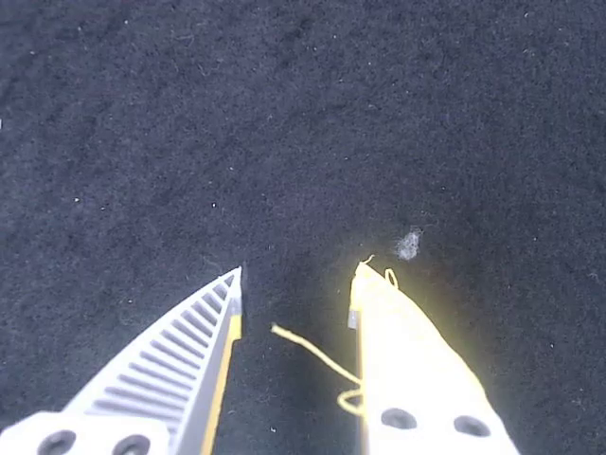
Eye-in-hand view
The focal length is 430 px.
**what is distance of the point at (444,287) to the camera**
17.6 cm

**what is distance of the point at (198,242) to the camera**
16.0 cm

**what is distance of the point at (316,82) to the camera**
16.9 cm

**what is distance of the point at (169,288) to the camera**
15.8 cm

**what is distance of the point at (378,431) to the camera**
7.3 cm

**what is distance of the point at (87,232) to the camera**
15.3 cm

